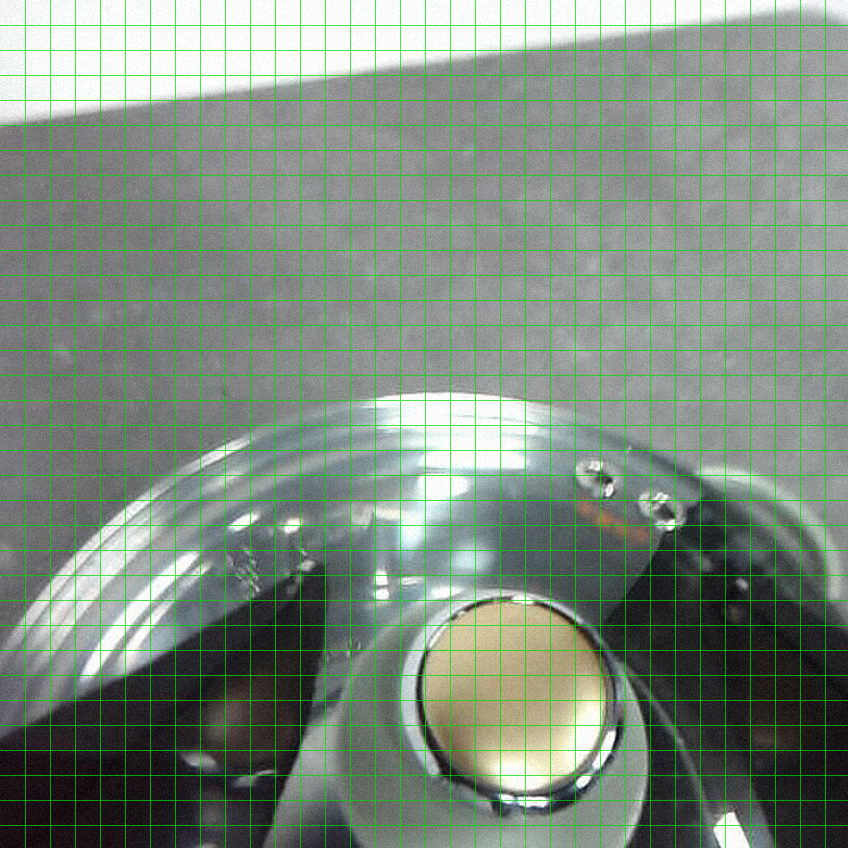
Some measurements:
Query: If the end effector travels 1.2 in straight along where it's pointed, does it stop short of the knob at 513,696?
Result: no
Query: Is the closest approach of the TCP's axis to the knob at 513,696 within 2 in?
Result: yes
